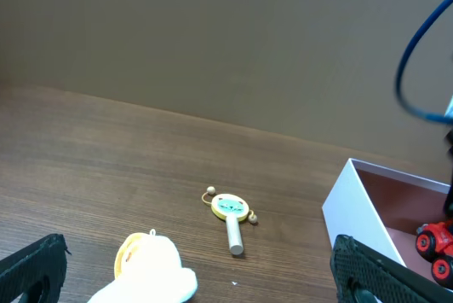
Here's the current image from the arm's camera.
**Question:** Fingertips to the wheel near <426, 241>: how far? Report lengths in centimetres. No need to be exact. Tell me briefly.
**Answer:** The distance from the fingertips to the wheel near <426, 241> is 40 cm.

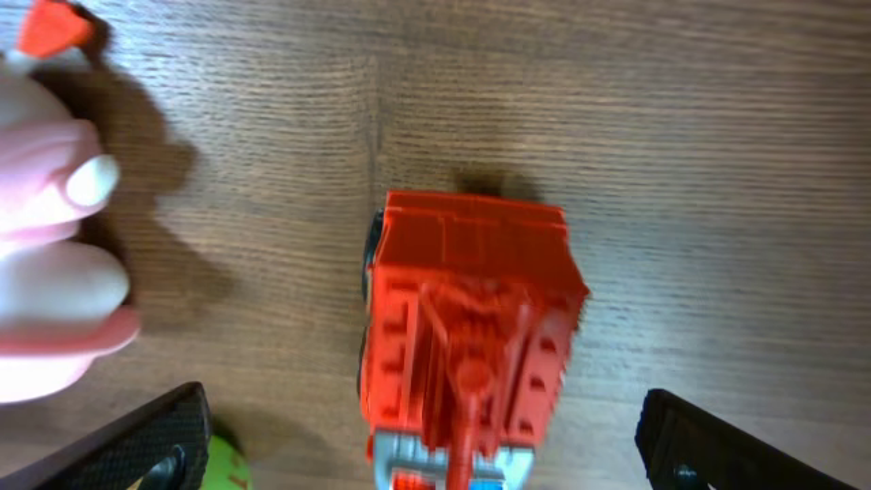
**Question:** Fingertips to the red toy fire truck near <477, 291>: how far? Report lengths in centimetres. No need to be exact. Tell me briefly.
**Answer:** The distance from the fingertips to the red toy fire truck near <477, 291> is 3 cm.

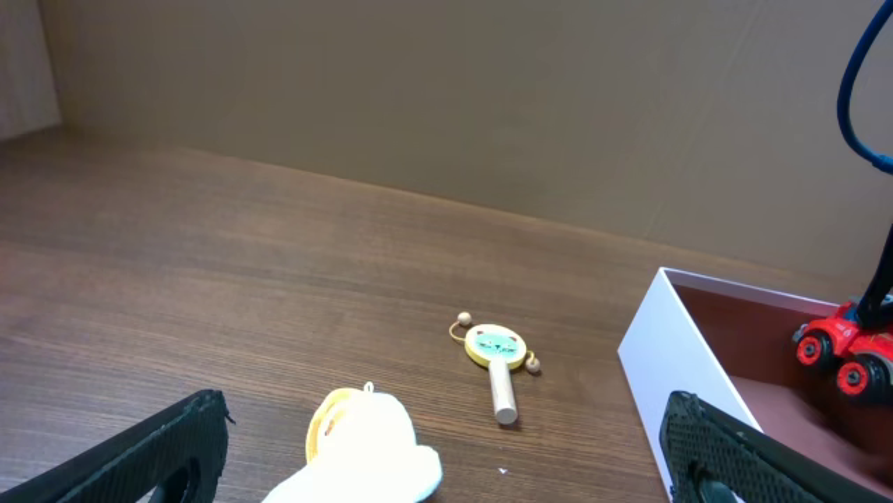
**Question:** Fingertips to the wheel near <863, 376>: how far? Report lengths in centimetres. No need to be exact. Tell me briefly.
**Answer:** The distance from the fingertips to the wheel near <863, 376> is 35 cm.

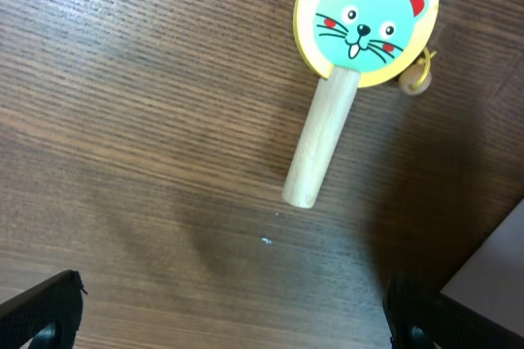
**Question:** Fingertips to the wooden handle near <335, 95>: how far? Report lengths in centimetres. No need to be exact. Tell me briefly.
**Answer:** The distance from the fingertips to the wooden handle near <335, 95> is 8 cm.

